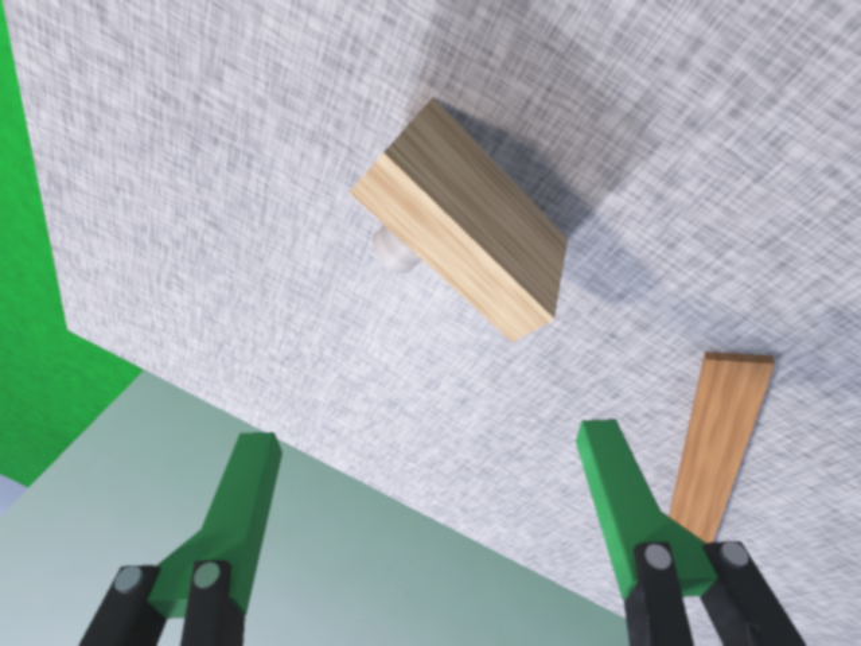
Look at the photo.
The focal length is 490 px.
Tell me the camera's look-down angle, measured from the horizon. about 45 degrees
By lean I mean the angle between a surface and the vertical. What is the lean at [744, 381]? about 90 degrees
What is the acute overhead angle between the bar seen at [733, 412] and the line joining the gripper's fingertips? about 80 degrees
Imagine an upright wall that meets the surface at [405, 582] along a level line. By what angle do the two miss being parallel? about 0 degrees
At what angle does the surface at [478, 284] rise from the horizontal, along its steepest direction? about 0 degrees
